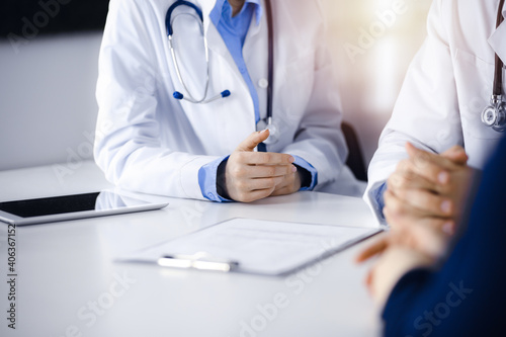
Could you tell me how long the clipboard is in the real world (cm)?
36.0
